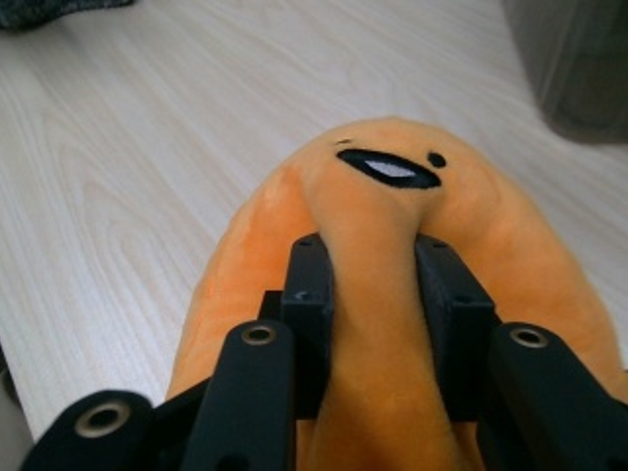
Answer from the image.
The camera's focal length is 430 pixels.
Q: Estimate the camera's range to pixel (366, 281). Report lengths in cm.
A: 8.5 cm
Q: Work out how far pixel (471, 401) is from the camera's viewpoint. Report lengths in cm.
A: 7.6 cm
Q: Report the point-to-point distance between pixel (150, 238) and pixel (581, 389). Report lengths in cm.
A: 20.9 cm
Q: Depth estimate for pixel (581, 389), please. Report lengths in cm.
A: 5.5 cm
Q: Work out how far pixel (150, 238) is from the camera's viewpoint. Report lengths in cm.
A: 22.5 cm
Q: Find the depth of pixel (167, 138). Report lengths in cm.
A: 26.6 cm
Q: Pixel (8, 161) vs pixel (336, 252): is the first one nearer the camera? Yes or no?
A: no
Q: how far is it pixel (336, 252) to pixel (8, 161)
Report lengths in cm.
A: 27.1 cm
